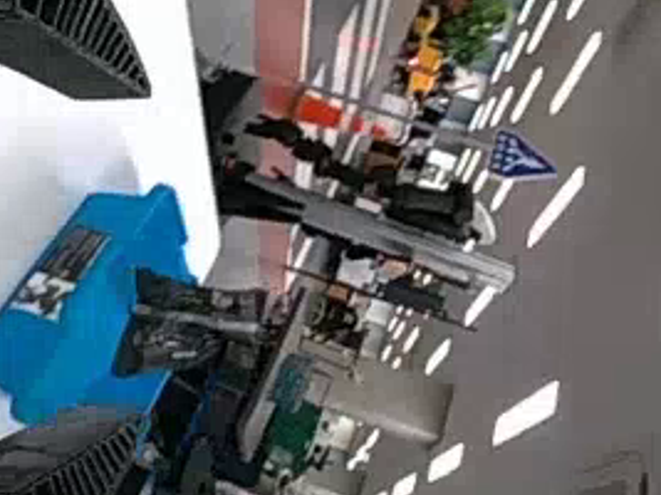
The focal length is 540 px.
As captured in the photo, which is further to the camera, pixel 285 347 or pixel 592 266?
pixel 592 266

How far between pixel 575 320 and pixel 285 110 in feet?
9.497

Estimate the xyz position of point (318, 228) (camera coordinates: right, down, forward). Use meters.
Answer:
(-0.054, -0.082, 2.398)

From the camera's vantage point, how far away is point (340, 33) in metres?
4.850

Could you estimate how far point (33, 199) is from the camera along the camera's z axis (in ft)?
1.475

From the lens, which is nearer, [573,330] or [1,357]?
[1,357]

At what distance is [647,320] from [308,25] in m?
3.010

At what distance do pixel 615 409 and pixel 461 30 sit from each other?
966.3 cm

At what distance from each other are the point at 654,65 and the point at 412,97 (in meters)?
5.213

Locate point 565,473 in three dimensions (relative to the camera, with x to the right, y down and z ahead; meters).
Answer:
(1.617, 1.560, 3.602)

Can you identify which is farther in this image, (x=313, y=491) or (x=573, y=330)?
(x=313, y=491)

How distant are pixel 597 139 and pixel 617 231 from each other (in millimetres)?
1698

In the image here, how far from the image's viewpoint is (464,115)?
13.032m

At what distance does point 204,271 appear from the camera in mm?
931

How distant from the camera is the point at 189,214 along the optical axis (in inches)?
30.84

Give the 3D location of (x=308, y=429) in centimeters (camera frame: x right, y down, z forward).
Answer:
(-13.5, 112.3, 329.0)

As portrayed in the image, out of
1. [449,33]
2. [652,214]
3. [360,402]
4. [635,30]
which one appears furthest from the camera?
[449,33]

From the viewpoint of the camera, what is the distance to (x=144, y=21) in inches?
20.21

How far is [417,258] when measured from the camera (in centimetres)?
214.3

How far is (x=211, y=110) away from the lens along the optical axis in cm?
199.5

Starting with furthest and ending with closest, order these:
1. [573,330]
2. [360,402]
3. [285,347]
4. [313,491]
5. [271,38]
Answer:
[313,491] → [360,402] → [573,330] → [271,38] → [285,347]

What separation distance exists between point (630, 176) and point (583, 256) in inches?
31.32

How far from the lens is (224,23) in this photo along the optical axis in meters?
2.496
